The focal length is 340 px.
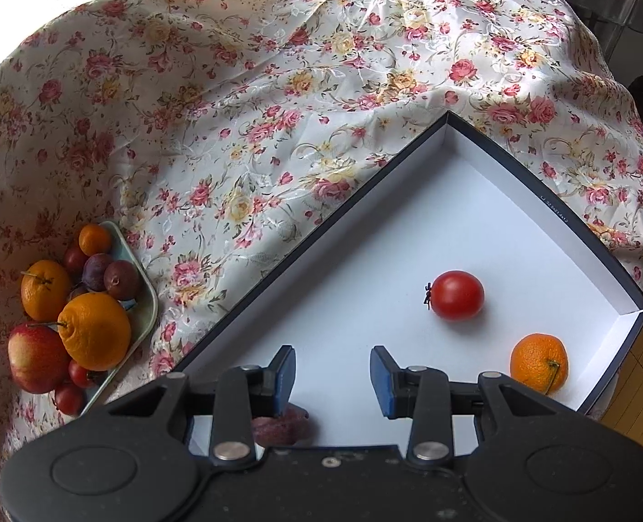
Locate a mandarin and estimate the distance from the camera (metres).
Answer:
(538, 361), 0.175 metres

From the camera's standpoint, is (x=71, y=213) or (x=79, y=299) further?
(x=71, y=213)

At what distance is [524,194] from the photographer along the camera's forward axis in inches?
8.53

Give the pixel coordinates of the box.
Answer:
(561,204)

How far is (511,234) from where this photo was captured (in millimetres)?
228

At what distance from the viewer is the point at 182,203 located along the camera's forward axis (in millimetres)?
306

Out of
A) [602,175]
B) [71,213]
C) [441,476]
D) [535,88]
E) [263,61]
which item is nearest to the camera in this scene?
[441,476]

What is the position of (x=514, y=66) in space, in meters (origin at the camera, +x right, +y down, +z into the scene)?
(0.156, -0.162, 0.213)

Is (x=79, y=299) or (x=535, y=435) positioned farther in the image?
(x=79, y=299)

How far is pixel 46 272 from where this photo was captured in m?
0.258

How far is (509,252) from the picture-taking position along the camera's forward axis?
0.225 meters

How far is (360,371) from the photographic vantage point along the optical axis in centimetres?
22.5

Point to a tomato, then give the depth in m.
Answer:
(456,295), 0.200 m

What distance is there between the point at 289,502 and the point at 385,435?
191 mm

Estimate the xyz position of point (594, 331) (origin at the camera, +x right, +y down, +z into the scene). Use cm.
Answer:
(20.8, 5.2, 19.4)

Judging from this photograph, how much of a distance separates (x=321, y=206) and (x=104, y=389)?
264mm

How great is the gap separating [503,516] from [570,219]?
0.223 meters

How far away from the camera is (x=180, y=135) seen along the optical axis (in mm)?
328

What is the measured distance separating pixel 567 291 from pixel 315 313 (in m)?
0.193

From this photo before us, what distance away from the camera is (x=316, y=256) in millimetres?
244
